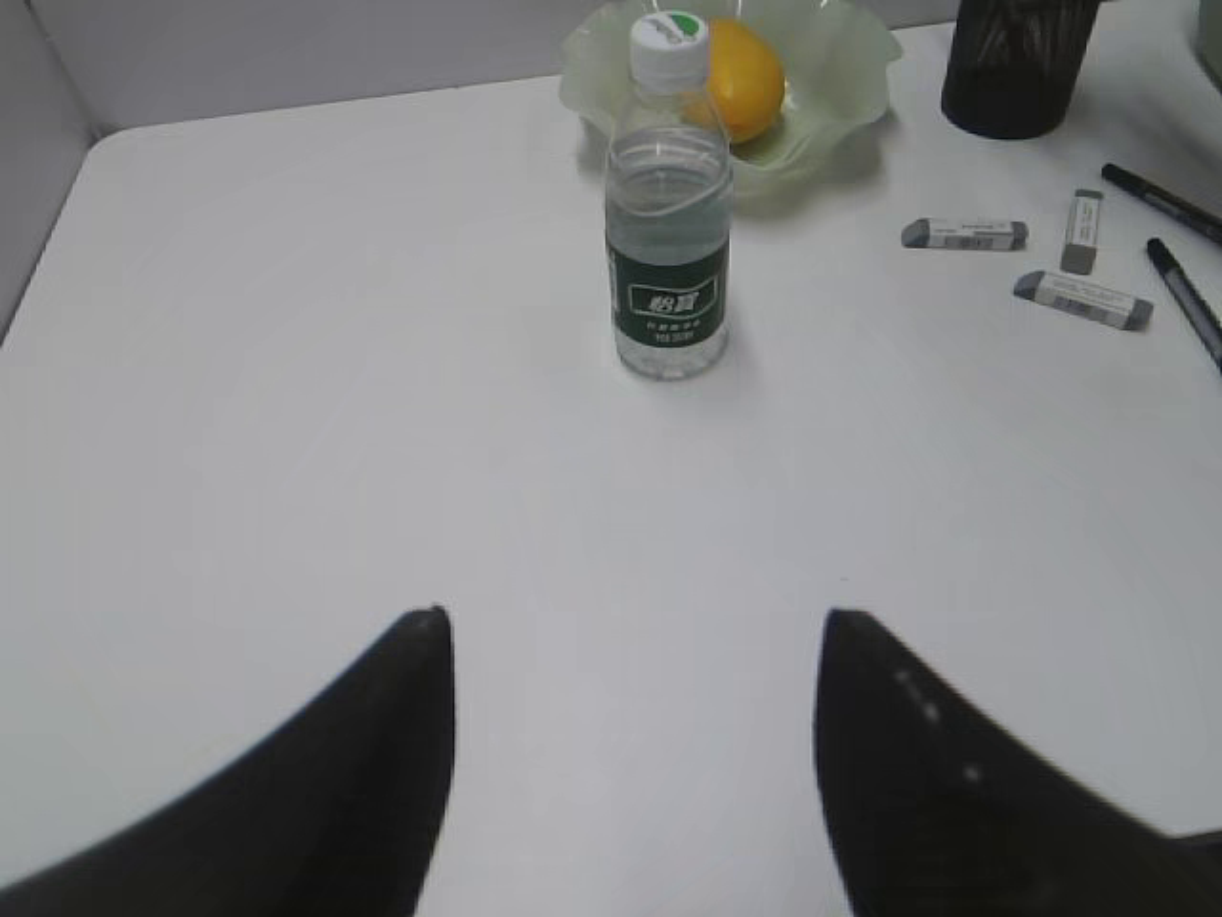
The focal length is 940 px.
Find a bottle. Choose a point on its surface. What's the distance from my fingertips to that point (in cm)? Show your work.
Where the fingertips would meet: pixel (632, 702), depth ≈ 12.0 cm
Bottle: pixel (669, 232), depth ≈ 41.3 cm
Ahead = object depth − fingertip depth = 41.3 − 12.0 = 29.3 cm
Right of the fingertips ≈ 2.3 cm
Down from the fingertips ≈ -12.0 cm
Distance = √(ahead² + right² + down²) = √(29.3² + 2.3² + (-12.0)²) = 31.7 cm
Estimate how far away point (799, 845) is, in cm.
32.8
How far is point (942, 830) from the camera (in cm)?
7.9
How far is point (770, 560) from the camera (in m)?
0.405
